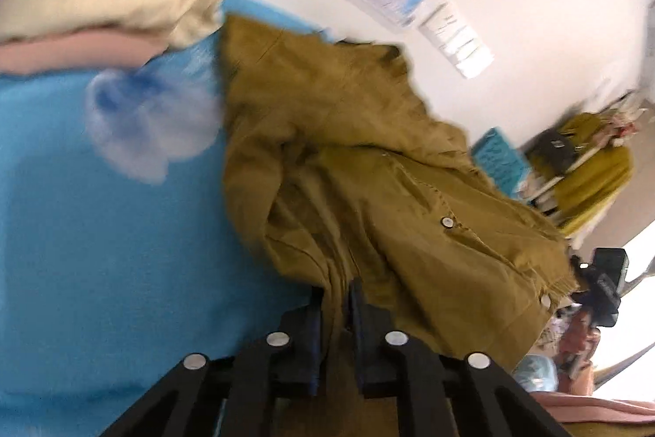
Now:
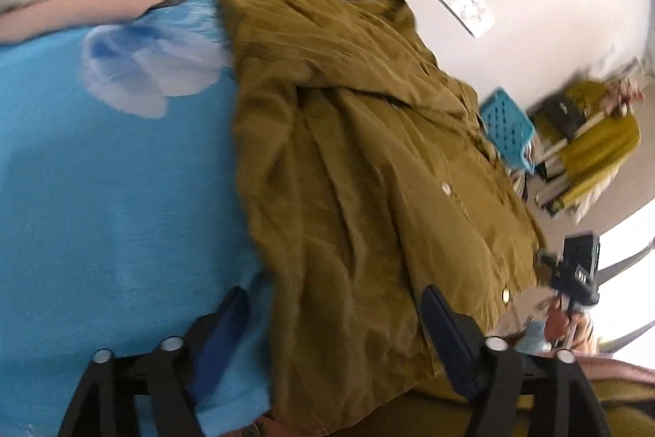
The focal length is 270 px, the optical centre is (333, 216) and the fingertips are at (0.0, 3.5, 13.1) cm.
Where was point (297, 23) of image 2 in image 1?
[286, 80]
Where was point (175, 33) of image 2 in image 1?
[176, 85]
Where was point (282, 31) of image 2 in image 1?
[269, 89]
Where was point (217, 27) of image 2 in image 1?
[216, 77]
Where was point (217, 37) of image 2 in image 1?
[216, 91]
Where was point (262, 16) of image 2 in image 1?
[254, 71]
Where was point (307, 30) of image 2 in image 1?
[294, 88]
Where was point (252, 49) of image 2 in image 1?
[241, 107]
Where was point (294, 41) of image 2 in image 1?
[280, 99]
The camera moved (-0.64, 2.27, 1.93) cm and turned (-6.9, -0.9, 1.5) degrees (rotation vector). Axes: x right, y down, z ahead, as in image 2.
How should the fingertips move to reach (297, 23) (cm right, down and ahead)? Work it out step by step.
Same point in image 1: (286, 80)
Lens distortion: too large to triangulate
Depth by eye ≈ 20.2 cm
Right of the camera ≈ -3.3 cm
Down from the camera ≈ -17.9 cm
Offset = (right, down, depth) - fingertips = (-3.3, -17.9, 20.2) - (0.0, 3.5, 13.1) = (-3.3, -21.4, 7.1) cm
Is that point where the fingertips would close? no
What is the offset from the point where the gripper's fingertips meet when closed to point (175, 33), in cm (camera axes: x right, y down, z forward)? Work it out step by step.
Same point in image 1: (176, 85)
Lens distortion: too large to triangulate
Depth by eye ≈ 17.2 cm
Right of the camera ≈ -14.6 cm
Down from the camera ≈ -16.8 cm
Offset = (right, down, depth) - fingertips = (-14.6, -16.8, 17.2) - (0.0, 3.5, 13.1) = (-14.6, -20.3, 4.1) cm
Is that point where the fingertips would close? no
